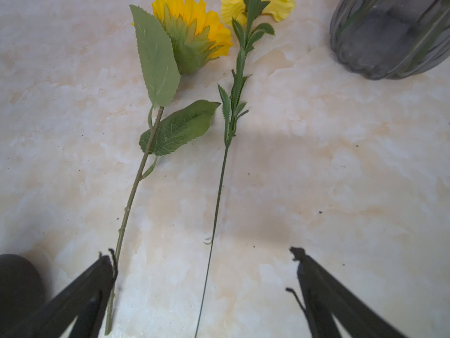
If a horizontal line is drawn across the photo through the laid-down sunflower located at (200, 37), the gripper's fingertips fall below it.
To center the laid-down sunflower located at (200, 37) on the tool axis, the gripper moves 6 mm to the left and 107 mm up.
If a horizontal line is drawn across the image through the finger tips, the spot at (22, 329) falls below it.
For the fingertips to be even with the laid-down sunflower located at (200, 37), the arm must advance 145 mm.
